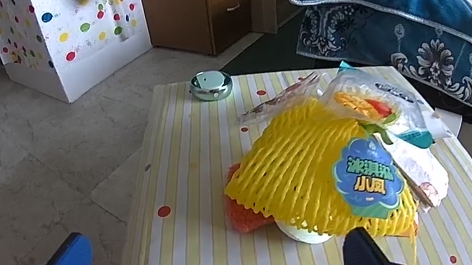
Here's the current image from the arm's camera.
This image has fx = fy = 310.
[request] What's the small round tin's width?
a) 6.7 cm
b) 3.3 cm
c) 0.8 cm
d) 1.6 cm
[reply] a
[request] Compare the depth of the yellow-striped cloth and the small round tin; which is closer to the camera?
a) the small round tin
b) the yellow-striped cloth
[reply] b
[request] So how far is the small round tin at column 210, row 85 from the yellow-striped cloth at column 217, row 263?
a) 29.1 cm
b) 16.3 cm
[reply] a
